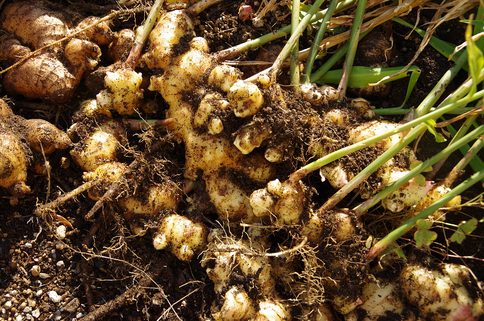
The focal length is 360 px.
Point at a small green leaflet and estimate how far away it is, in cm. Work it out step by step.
Position in the image: (424, 233)
Endpoints: (423, 219), (425, 245)
Size in the image = √((425 − 423)² + (245 − 219)²) = 26 px
True size ≈ 1.7 cm
Distance = focal length × true size / size in the image = 360 × 1.7 / 26 = 23.5 cm
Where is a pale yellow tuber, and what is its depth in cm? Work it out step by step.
Position in the image: (181, 237)
Endpoints: (156, 231), (206, 241)
Size in the image = √((206 − 156)² + (241 − 231)²) = 51 px
True size ≈ 3.8 cm
Distance = focal length × true size / size in the image = 360 × 3.8 / 51 = 26.8 cm
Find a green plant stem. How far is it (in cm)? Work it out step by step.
Position in the image: (372, 168)
Endpoints: (318, 211), (424, 125)
Size in the image = √((424 − 318)² + (211 − 125)²) = 136 px
True size ≈ 9.2 cm
Distance = focal length × true size / size in the image = 360 × 9.2 / 136 = 24.4 cm
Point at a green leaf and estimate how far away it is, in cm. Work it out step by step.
Position in the image: (364, 75)
Endpoints: (311, 80), (419, 69)
Size in the image = √((419 − 311)² + (80 − 69)²) = 109 px
True size ≈ 9.0 cm
Distance = focal length × true size / size in the image = 360 × 9.0 / 109 = 29.7 cm
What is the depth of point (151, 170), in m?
0.28
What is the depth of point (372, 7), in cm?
30.9
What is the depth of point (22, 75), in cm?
28.7
